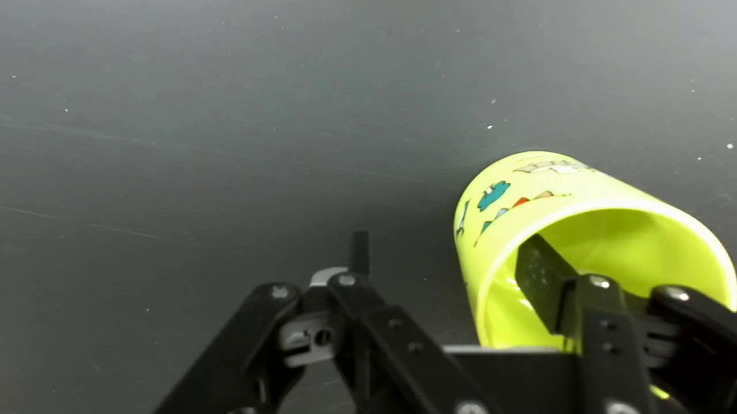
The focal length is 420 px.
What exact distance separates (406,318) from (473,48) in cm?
16.2

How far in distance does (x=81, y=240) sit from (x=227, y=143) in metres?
0.12

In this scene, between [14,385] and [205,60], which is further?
[14,385]

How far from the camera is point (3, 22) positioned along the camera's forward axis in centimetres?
23.0

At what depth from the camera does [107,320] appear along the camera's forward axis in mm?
285

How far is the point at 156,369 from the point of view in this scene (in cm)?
29.4

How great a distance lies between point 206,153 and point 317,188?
0.07 metres

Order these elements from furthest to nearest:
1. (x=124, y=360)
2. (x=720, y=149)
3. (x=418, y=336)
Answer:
1. (x=124, y=360)
2. (x=720, y=149)
3. (x=418, y=336)

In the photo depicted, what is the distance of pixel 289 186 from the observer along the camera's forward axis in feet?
0.80

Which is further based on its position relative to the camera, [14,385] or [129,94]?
[14,385]

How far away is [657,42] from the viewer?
0.20 metres

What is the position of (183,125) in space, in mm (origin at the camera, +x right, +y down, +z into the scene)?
(-105, -47, 238)

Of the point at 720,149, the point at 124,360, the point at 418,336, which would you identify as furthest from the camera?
the point at 124,360

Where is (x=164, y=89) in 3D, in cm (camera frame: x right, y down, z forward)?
(-11.3, -6.6, 23.3)

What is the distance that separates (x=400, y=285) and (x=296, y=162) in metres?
0.10

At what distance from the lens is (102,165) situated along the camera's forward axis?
0.25 metres

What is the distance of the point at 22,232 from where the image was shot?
0.883ft

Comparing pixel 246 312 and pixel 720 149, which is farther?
pixel 720 149

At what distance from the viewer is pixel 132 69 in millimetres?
231

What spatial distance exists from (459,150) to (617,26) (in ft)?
0.31

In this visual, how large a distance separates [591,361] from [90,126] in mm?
272

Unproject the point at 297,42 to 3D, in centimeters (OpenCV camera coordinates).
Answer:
(-3.8, -8.6, 21.9)

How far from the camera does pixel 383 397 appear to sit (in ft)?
0.28
